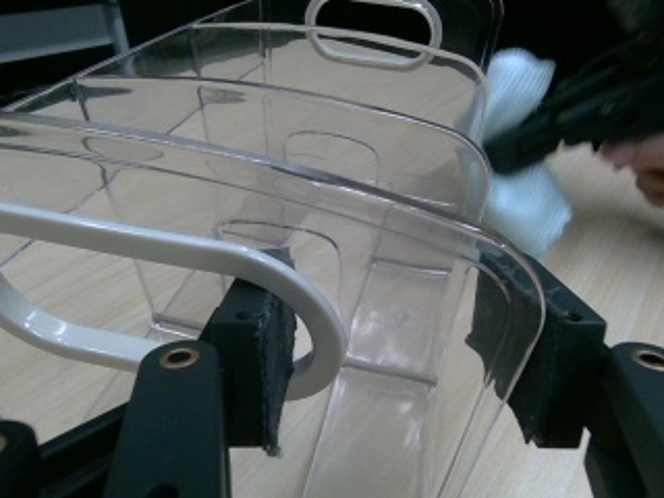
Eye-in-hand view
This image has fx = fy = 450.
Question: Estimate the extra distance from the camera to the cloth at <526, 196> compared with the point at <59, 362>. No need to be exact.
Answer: About 5 centimetres further away.

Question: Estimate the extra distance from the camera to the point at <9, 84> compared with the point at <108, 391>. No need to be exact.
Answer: About 177 centimetres further away.

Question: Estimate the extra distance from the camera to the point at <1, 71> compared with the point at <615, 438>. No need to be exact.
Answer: About 187 centimetres further away.

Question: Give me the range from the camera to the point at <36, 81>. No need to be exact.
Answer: 206 centimetres or so.

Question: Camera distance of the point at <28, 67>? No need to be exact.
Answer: It's about 201 centimetres away.

